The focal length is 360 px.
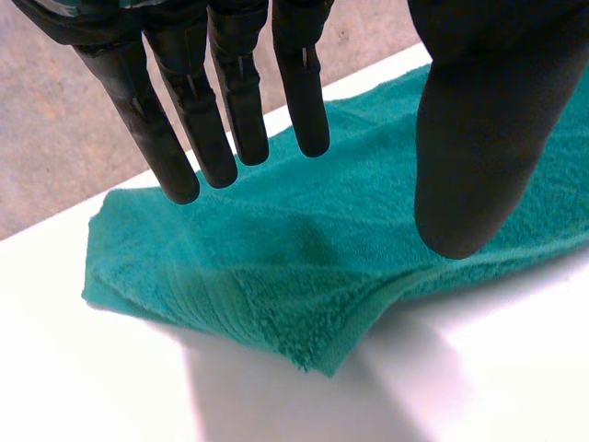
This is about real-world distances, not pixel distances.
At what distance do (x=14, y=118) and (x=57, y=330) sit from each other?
1.462 feet

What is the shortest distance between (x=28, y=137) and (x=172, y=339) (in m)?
0.528

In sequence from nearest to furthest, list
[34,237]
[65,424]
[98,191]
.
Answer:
[65,424] → [34,237] → [98,191]

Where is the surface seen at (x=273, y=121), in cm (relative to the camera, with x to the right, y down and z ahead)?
(-3.6, -17.2, 60.2)

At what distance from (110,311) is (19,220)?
471 millimetres

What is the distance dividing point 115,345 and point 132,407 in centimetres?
5.6

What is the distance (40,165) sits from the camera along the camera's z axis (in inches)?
22.48

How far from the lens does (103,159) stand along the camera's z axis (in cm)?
60.4

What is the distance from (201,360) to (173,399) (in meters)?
0.022

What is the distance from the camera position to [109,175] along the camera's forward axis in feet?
2.017

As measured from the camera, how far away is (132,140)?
610 mm

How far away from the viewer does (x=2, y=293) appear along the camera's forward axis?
36.1 centimetres

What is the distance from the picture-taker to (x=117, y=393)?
182 millimetres

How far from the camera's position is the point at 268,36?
64.1 centimetres

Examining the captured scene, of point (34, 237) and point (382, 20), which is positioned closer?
point (34, 237)

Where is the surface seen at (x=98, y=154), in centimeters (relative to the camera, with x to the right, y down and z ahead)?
(-32.9, -11.6, 59.8)

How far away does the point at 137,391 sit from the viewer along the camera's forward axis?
0.584 ft

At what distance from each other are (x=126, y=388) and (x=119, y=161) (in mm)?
518

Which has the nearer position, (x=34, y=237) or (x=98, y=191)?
(x=34, y=237)

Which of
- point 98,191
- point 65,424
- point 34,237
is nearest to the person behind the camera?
point 65,424

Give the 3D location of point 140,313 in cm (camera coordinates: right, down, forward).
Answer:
(-9.9, 5.7, 23.0)

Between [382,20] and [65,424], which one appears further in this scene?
[382,20]

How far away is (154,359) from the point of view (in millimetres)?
194
